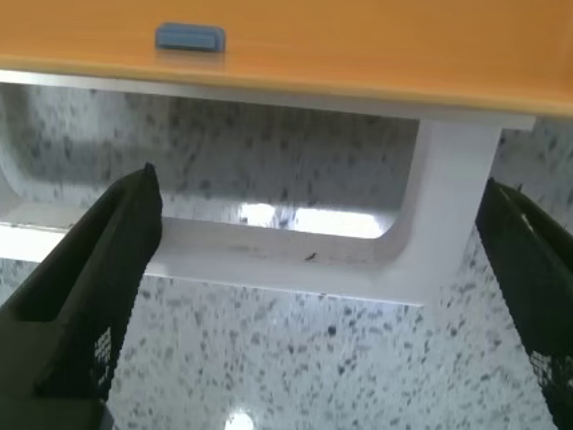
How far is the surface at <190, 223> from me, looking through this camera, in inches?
Somewhere near 4.9 in.
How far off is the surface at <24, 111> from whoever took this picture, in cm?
The depth is 14.2 cm.
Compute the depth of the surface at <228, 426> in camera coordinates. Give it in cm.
The surface at <228, 426> sits about 19.1 cm away.
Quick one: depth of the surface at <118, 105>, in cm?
Roughly 13.9 cm.
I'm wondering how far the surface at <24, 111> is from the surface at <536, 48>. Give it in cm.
My estimate is 15.8 cm.
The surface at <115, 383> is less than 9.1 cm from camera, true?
No
